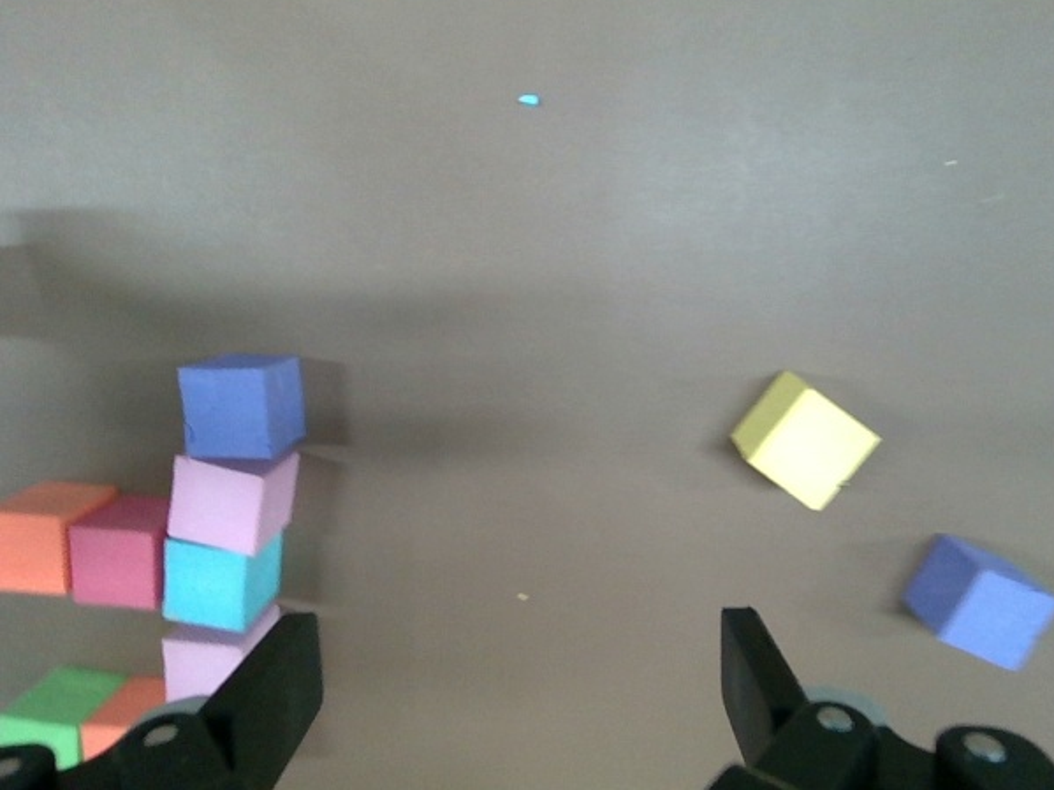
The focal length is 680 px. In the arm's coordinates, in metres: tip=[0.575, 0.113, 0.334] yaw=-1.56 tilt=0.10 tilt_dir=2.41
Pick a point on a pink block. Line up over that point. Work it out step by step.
Pink block: at (233, 507)
Going straight down, the gripper lands at: (578, 365)
Error right in the picture ≈ -0.234 m
Error up in the picture ≈ -0.088 m
Picture right, in the arm's axes = (cos(yaw), sin(yaw)) = (cos(-1.56), sin(-1.56)) = (0.011, -1.000)
Picture up, in the arm's axes = (-sin(yaw), cos(yaw)) = (1.000, 0.011)
Move = error right · picture right + error up · picture up = -0.234 · (0.011, -1.000) + (-0.088) · (1.000, 0.011) = (-0.091, 0.233) m
Goal = tip + move = (0.575, 0.113) + (-0.091, 0.233) = (0.484, 0.346) m
Length of the move = √((-0.091)² + 0.233²) = 0.250 m
Lined up before moving (within 0.02 m)? 0.250 ≥ 0.02, so no
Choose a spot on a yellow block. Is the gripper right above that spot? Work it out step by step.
Yellow block: at (796, 437)
Going straight down, the gripper lands at: (578, 365)
Error right in the picture ≈ 0.143 m
Error up in the picture ≈ -0.037 m
Picture right, in the arm's axes = (cos(yaw), sin(yaw)) = (cos(-1.56), sin(-1.56)) = (0.011, -1.000)
Picture up, in the arm's axes = (-sin(yaw), cos(yaw)) = (1.000, 0.011)
Move = error right · picture right + error up · picture up = 0.143 · (0.011, -1.000) + (-0.037) · (1.000, 0.011) = (-0.035, -0.143) m
Goal = tip + move = (0.575, 0.113) + (-0.035, -0.143) = (0.540, -0.030) m
Length of the move = √((-0.035)² + (-0.143)²) = 0.147 m
Lined up (within 0.02 m)? 0.147 ≥ 0.02, so no
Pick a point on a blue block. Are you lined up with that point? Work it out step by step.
Blue block: at (243, 402)
Going straight down, the gripper lands at: (578, 365)
Error right in the picture ≈ -0.219 m
Error up in the picture ≈ -0.014 m
Picture right, in the arm's axes = (cos(yaw), sin(yaw)) = (cos(-1.56), sin(-1.56)) = (0.011, -1.000)
Picture up, in the arm's axes = (-sin(yaw), cos(yaw)) = (1.000, 0.011)
Move = error right · picture right + error up · picture up = -0.219 · (0.011, -1.000) + (-0.014) · (1.000, 0.011) = (-0.016, 0.219) m
Goal = tip + move = (0.575, 0.113) + (-0.016, 0.219) = (0.559, 0.332) m
Length of the move = √((-0.016)² + 0.219²) = 0.220 m
Lined up (within 0.02 m)? 0.220 ≥ 0.02, so no
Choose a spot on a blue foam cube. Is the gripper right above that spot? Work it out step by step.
Blue foam cube: at (982, 606)
Going straight down, the gripper lands at: (578, 365)
Error right in the picture ≈ 0.276 m
Error up in the picture ≈ -0.156 m
Picture right, in the arm's axes = (cos(yaw), sin(yaw)) = (cos(-1.56), sin(-1.56)) = (0.011, -1.000)
Picture up, in the arm's axes = (-sin(yaw), cos(yaw)) = (1.000, 0.011)
Move = error right · picture right + error up · picture up = 0.276 · (0.011, -1.000) + (-0.156) · (1.000, 0.011) = (-0.153, -0.278) m
Goal = tip + move = (0.575, 0.113) + (-0.153, -0.278) = (0.422, -0.165) m
Length of the move = √((-0.153)² + (-0.278)²) = 0.317 m
Lined up (within 0.02 m)? 0.317 ≥ 0.02, so no
